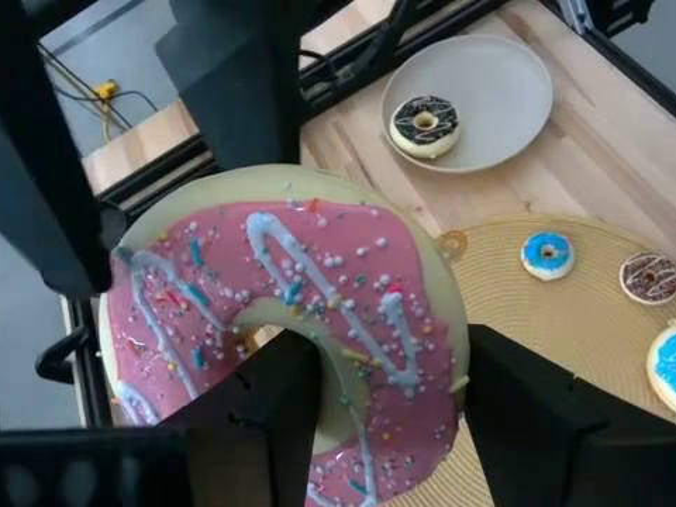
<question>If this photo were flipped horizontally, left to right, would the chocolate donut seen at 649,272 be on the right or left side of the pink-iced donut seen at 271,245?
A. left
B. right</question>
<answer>A</answer>
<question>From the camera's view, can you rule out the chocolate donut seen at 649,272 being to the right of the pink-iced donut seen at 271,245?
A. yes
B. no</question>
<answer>B</answer>
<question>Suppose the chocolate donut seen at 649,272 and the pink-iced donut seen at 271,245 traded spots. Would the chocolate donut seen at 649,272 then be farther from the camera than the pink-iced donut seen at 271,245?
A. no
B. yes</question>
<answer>A</answer>
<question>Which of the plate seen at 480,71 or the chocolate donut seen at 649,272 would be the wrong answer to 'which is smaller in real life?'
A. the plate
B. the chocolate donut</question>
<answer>A</answer>
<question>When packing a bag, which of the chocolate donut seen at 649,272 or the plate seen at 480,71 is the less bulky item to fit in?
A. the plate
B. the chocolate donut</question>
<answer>B</answer>
